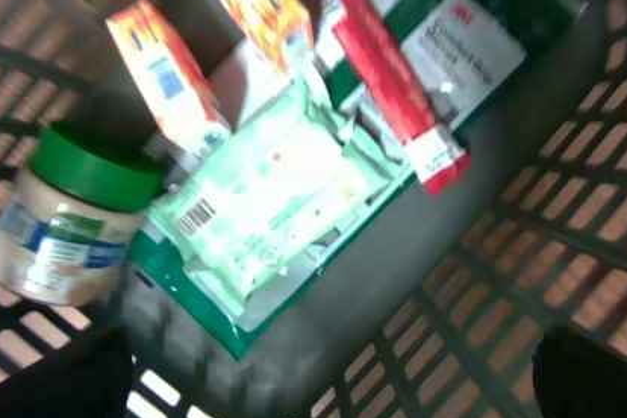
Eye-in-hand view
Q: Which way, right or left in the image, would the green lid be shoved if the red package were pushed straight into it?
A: left
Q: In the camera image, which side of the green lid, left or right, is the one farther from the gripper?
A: left
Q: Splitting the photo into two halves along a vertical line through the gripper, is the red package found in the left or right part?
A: right
